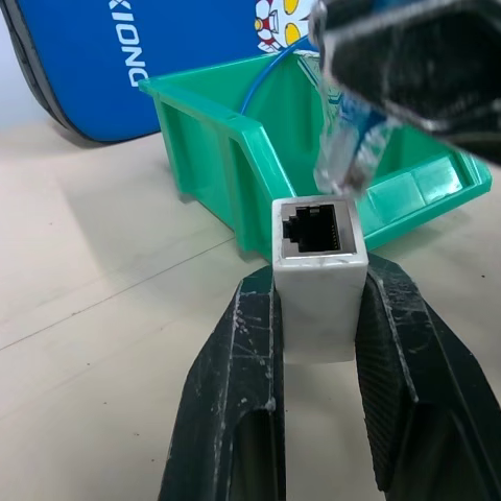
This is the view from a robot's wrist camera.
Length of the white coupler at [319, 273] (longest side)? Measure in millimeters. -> Approximately 37 millimeters
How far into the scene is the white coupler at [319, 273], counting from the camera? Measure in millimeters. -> Approximately 77 millimeters
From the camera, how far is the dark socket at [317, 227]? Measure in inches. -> Approximately 3.4 inches
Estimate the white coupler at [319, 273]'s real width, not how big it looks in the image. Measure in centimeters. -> Approximately 1.7 centimeters
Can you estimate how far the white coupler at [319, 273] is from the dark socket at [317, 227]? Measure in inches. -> Approximately 0.5 inches
